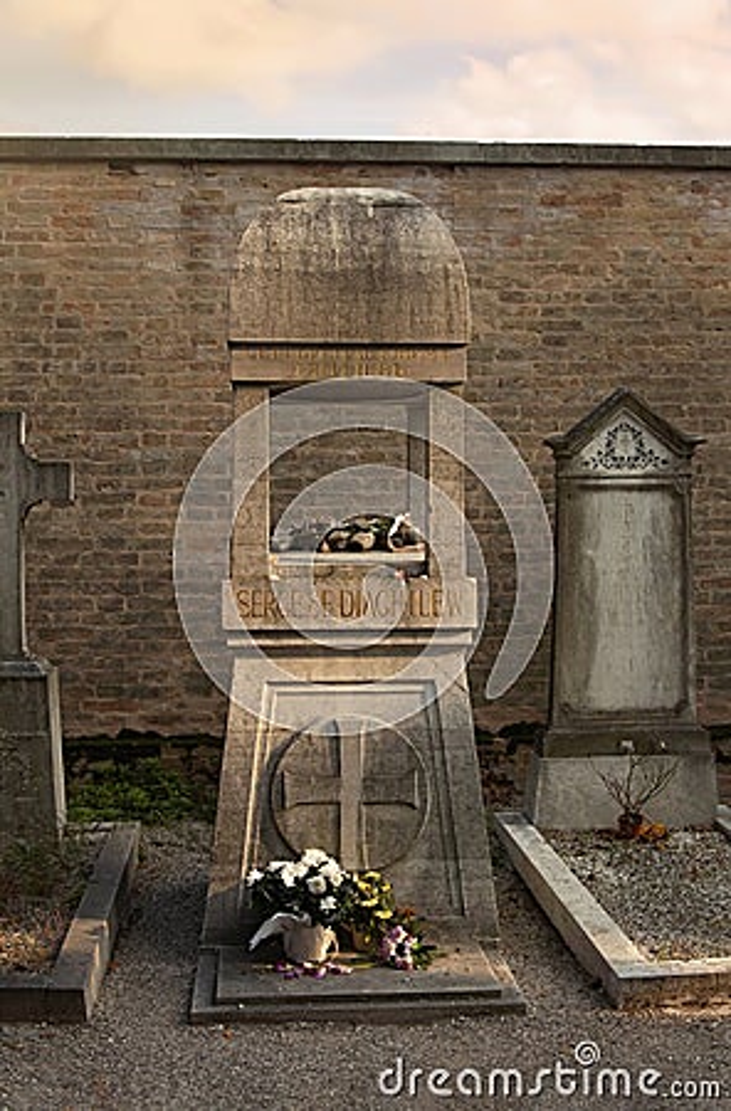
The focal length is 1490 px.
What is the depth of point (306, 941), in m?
6.125
